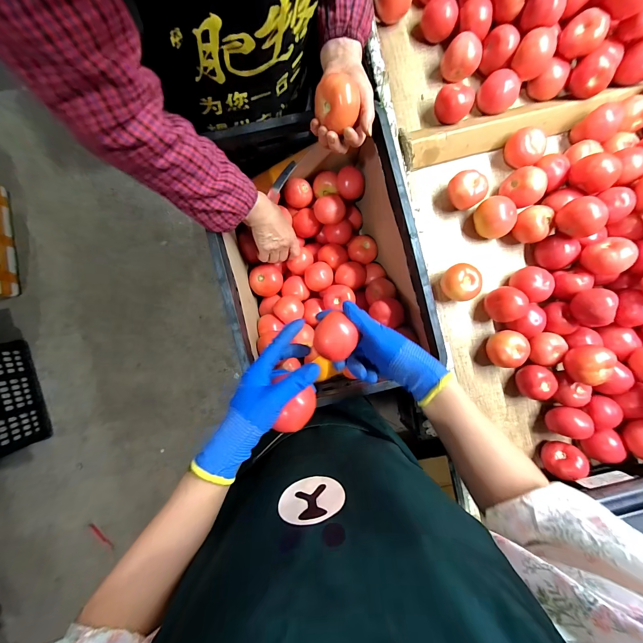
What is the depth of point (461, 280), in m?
0.49
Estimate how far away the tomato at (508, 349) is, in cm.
51.3
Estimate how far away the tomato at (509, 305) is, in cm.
50.9
